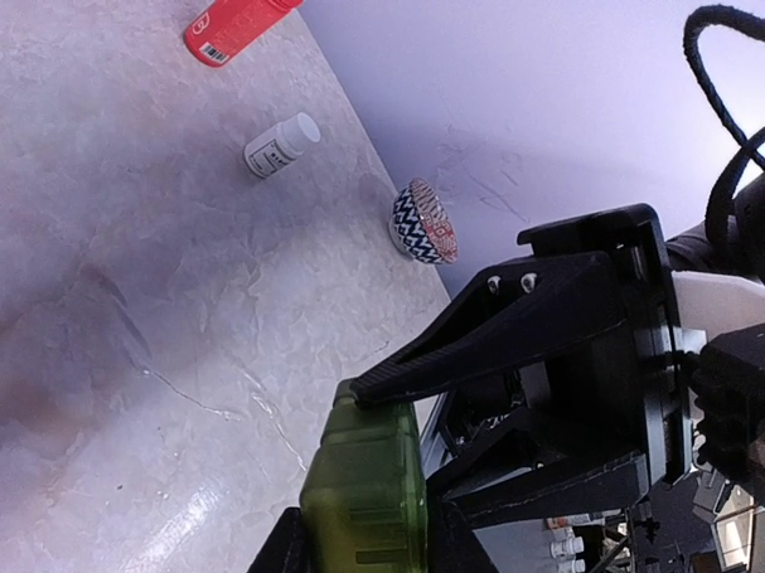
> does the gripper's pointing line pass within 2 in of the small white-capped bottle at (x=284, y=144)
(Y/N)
N
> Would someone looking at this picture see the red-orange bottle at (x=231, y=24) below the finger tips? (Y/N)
N
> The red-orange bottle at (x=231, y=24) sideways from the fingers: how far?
left: 10.9 cm
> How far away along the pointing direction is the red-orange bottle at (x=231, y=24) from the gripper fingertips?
approx. 31.7 cm
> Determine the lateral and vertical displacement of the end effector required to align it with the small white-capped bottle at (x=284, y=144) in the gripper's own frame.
left: 6.2 cm; up: 5.3 cm
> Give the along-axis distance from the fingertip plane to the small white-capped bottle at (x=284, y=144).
approx. 28.9 cm
